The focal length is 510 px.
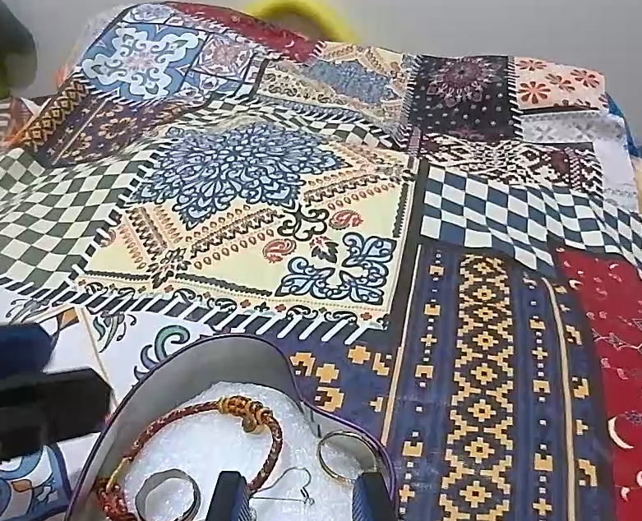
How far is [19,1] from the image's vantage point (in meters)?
1.32

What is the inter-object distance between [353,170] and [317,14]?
111.2 centimetres

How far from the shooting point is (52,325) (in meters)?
0.23

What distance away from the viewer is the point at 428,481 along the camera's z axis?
6.31 inches

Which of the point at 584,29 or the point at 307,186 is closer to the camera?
the point at 307,186

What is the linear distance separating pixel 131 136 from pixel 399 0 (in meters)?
1.01

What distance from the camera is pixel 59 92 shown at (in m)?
0.48

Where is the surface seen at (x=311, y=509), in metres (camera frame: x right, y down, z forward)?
(-0.002, 0.071, 0.134)

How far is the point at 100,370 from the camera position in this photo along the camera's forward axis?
21.3 centimetres

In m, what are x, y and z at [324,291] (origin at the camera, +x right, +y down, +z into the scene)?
(0.002, 0.015, 0.241)

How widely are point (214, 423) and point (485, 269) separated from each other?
15.5 centimetres

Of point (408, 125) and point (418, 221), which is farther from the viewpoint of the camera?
point (408, 125)

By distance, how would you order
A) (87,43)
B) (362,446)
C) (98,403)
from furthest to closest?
1. (87,43)
2. (362,446)
3. (98,403)

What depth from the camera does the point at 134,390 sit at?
6.51 inches

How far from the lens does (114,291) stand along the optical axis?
0.821 ft

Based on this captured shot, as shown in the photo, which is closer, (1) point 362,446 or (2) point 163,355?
(1) point 362,446

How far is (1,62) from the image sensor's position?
1.43m

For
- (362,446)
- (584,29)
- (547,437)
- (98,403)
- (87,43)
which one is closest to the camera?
(98,403)

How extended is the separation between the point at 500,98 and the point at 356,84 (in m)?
0.18

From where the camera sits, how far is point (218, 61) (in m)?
0.56

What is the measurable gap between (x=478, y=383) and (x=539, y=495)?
53 millimetres

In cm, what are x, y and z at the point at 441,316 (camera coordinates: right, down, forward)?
(5.4, 2.4, 22.2)

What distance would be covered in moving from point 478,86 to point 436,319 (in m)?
0.49
